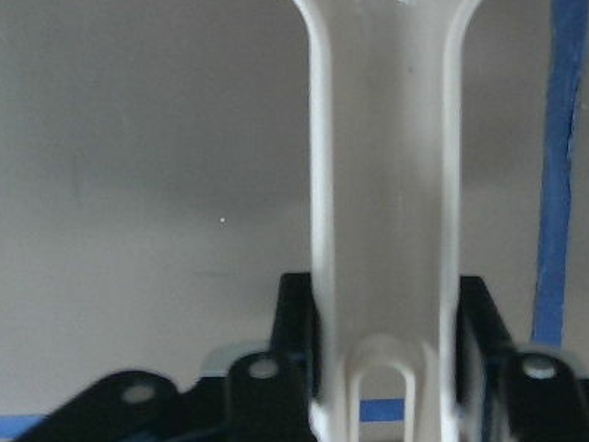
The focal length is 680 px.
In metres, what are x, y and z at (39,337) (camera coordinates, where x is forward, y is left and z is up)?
(0.231, 0.083, -0.038)

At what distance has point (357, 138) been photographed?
0.138 meters

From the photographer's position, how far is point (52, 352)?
0.763ft

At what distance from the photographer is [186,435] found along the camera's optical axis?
3.96 inches

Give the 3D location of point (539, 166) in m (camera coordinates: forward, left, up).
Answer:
(0.208, -0.076, 0.017)

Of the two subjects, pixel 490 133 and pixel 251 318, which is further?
pixel 251 318

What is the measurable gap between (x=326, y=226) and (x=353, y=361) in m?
0.028

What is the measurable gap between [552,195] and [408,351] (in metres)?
0.094

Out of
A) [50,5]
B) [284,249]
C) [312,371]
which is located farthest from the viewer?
[284,249]

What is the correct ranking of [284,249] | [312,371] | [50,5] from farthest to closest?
[284,249] → [50,5] → [312,371]

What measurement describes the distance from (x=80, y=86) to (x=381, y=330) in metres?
0.120

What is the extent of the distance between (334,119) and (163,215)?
0.095 metres

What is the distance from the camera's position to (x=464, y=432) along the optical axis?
132mm

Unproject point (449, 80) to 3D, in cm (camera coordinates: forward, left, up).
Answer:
(13.2, -3.1, 2.8)

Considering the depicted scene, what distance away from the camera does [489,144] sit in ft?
0.677

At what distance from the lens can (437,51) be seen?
132mm

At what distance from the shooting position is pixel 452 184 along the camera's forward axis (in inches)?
5.38

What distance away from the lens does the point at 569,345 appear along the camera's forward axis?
0.736ft

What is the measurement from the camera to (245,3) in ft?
0.640

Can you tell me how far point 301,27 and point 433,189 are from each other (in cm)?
8.2

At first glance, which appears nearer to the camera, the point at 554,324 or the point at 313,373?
the point at 313,373

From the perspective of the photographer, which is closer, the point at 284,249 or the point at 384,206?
the point at 384,206

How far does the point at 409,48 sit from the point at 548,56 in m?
0.083
